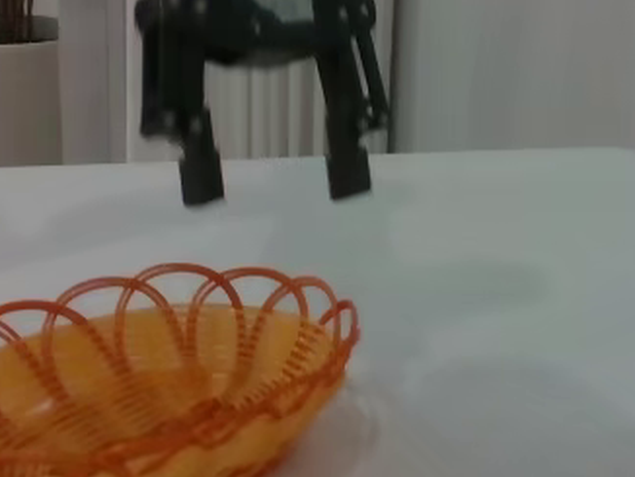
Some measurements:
Of point column 519, row 388 and point column 94, row 456, which is a longer way from the camera? Answer in a sentence.
=> Comparing point column 94, row 456 and point column 519, row 388, the more distant object is point column 519, row 388.
Of point column 388, row 32 and point column 441, row 162, which is a longer way from the camera? Answer in a sentence.
=> Comparing point column 441, row 162 and point column 388, row 32, the more distant object is point column 388, row 32.
Of point column 34, row 437 and point column 65, row 172, which is a longer way from the camera? Answer in a sentence.
=> Comparing point column 65, row 172 and point column 34, row 437, the more distant object is point column 65, row 172.
How far off is point column 24, row 415 from whoever took this picture? (Unit: metres) Answer in a sentence.
=> The distance from the camera to point column 24, row 415 is 0.435 m.
I'm wondering how far point column 65, row 172 is from point column 388, row 32. (Unit: metres) Answer in a sentence.
=> Going straight from point column 388, row 32 to point column 65, row 172 covers 1.267 m.
